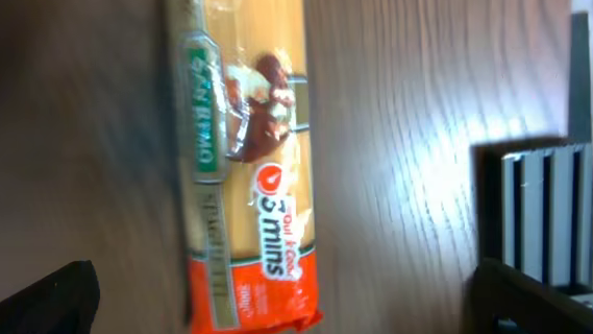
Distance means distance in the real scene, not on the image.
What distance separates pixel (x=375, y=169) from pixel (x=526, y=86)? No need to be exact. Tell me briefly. A string stretched from pixel (x=375, y=169) to pixel (x=526, y=86) would measure 115mm.
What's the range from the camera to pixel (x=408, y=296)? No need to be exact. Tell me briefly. The distance from the camera to pixel (x=408, y=296) is 255mm.
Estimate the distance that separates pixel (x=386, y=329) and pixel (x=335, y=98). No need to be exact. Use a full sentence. A straight line from pixel (x=386, y=329) to pixel (x=335, y=98) would be 178mm long.
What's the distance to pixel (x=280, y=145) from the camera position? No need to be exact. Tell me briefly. Pixel (x=280, y=145) has a depth from the camera of 191mm.
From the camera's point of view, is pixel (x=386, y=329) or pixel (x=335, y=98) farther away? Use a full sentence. Comparing pixel (x=335, y=98) with pixel (x=386, y=329), the object at greater depth is pixel (x=386, y=329).
